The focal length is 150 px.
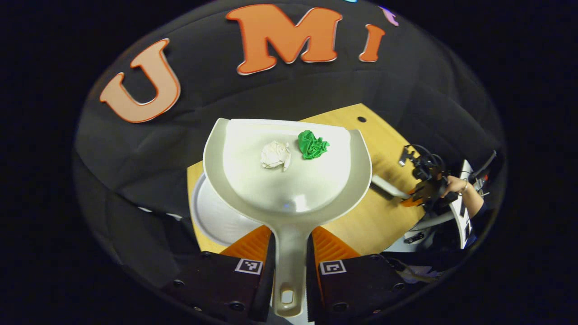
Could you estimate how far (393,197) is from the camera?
463mm

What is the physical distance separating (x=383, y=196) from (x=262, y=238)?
1.799ft

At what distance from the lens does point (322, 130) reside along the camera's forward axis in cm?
18.8

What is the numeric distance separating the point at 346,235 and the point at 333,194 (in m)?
0.374

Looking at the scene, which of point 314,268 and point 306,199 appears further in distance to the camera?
point 306,199

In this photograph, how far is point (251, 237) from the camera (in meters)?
0.100

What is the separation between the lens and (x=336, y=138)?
0.188 meters

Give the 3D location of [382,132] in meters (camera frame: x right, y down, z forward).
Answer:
(0.512, -0.205, 0.646)

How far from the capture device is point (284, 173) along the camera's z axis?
0.167m

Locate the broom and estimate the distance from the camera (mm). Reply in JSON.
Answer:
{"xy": [387, 187], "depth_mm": 448}

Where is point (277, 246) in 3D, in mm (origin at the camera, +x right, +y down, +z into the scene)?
(-9, 72, 96)

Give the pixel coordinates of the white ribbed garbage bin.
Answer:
[212,216]

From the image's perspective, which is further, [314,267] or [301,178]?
[301,178]

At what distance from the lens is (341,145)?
0.608 ft

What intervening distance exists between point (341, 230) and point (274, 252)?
16.68 inches

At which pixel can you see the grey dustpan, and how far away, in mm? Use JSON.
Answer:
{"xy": [289, 189], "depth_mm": 157}

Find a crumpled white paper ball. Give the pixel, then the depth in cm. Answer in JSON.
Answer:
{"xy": [275, 155], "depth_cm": 15.9}

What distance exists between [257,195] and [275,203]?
0.073ft

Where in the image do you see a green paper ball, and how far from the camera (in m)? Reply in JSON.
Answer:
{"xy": [312, 144], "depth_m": 0.170}

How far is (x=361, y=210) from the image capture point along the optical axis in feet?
1.484

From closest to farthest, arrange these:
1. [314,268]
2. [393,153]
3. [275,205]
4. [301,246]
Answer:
[314,268] < [301,246] < [275,205] < [393,153]

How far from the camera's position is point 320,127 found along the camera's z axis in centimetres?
18.8
